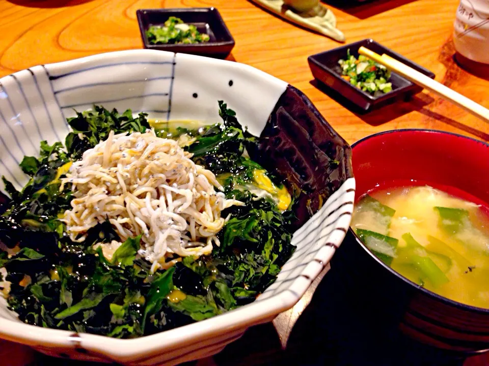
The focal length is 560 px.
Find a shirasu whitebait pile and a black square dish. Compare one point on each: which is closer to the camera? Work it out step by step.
Shirasu whitebait pile: at (146, 197), depth ≈ 27.8 cm
Black square dish: at (352, 93), depth ≈ 40.7 cm
Compare the depths: 27.8 < 40.7
Closer: shirasu whitebait pile
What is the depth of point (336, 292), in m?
0.294
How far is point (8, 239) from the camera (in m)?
0.277
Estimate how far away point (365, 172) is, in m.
0.309
